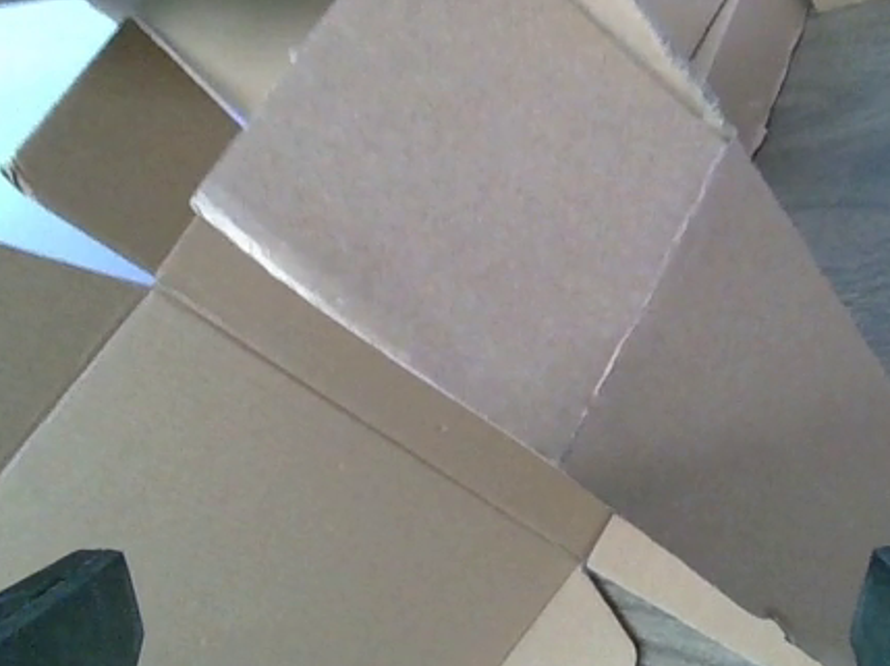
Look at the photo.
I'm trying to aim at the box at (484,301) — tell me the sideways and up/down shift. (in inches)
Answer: 0 inches to the left and 1 inch up, roughly.
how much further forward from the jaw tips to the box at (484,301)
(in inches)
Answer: Something like 1 inch.
